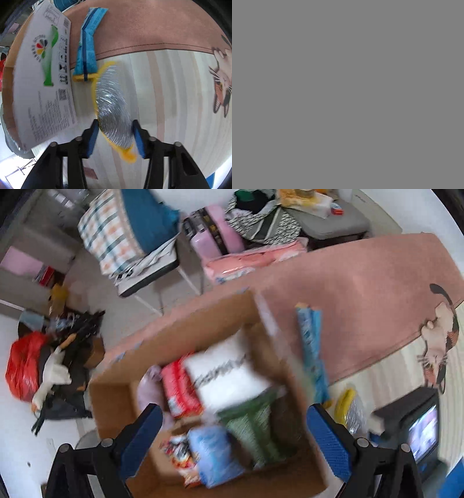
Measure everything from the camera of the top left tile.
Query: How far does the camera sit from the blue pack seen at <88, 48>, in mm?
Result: 131 millimetres.
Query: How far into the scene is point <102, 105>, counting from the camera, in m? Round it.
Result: 0.12 metres.
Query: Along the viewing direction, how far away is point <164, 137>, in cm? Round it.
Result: 13 centimetres.
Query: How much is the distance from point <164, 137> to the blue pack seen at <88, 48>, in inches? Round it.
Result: 8 inches.
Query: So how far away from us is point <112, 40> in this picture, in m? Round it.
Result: 0.14 metres.
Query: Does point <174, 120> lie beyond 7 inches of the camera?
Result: No.
